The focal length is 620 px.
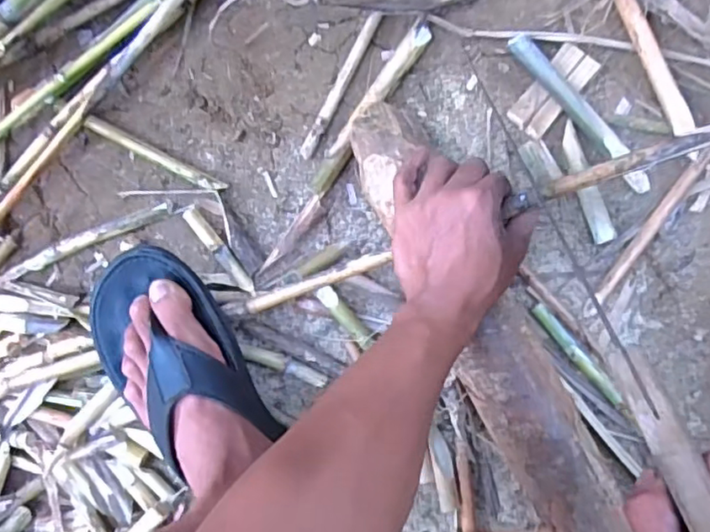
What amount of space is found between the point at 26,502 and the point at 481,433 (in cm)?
41.3

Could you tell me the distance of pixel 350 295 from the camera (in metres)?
0.543

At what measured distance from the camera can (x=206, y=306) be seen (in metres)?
0.490

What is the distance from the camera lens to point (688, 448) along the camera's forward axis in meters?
0.303

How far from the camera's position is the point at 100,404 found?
1.811ft

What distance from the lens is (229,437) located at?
0.447 m

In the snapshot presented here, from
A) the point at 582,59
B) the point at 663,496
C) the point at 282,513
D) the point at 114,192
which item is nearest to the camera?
the point at 282,513

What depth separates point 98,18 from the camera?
58.3cm

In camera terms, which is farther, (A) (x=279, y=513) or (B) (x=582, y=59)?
(B) (x=582, y=59)

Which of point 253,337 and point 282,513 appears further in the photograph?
point 253,337

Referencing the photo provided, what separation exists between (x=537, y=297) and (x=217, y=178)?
29.6 cm

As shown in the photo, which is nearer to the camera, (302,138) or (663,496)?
(663,496)

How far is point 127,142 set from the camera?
1.877 feet

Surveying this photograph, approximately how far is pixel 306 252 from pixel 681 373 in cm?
32.5

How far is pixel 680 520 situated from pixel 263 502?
0.201 meters

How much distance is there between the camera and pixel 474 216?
1.379 feet

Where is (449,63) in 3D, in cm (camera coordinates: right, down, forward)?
(8.3, -17.6, 53.9)

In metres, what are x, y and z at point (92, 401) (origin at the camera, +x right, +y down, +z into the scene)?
(-0.236, 0.121, 0.555)

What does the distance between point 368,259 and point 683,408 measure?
0.281m

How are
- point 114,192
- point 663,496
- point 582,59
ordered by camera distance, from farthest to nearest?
point 114,192
point 582,59
point 663,496

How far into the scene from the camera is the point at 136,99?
0.577 meters

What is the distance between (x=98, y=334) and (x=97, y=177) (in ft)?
0.517

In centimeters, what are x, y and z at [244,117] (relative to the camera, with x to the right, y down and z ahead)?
(-10.0, -13.4, 55.8)
